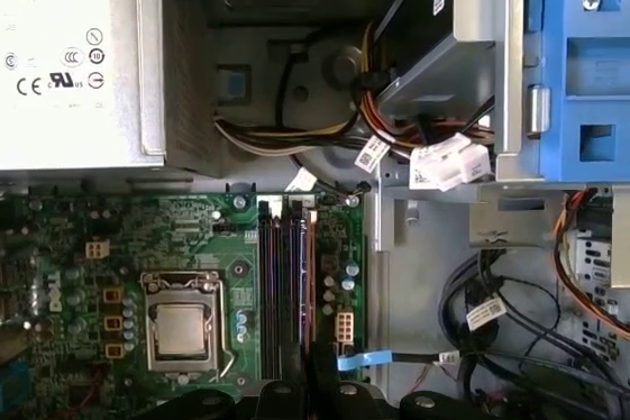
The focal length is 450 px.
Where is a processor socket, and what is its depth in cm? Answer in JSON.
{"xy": [184, 300], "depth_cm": 28.5}
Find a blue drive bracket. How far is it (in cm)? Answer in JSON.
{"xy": [578, 16], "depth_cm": 12.7}
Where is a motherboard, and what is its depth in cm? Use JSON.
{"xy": [144, 298], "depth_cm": 28.8}
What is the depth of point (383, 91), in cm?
22.9
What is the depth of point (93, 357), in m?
0.293
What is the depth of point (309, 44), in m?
0.287
